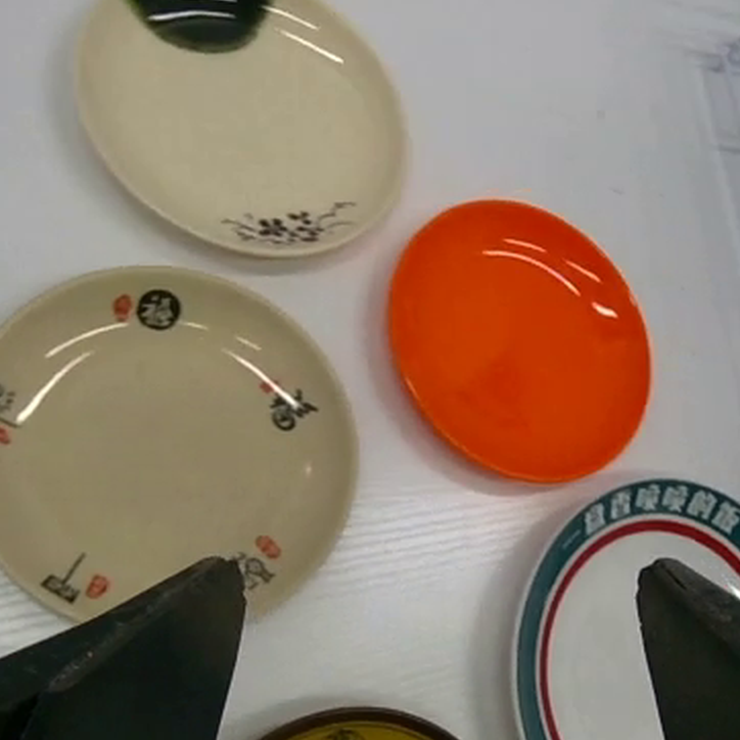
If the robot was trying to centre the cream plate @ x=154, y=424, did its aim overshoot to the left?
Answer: No
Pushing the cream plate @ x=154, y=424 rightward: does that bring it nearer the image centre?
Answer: Yes
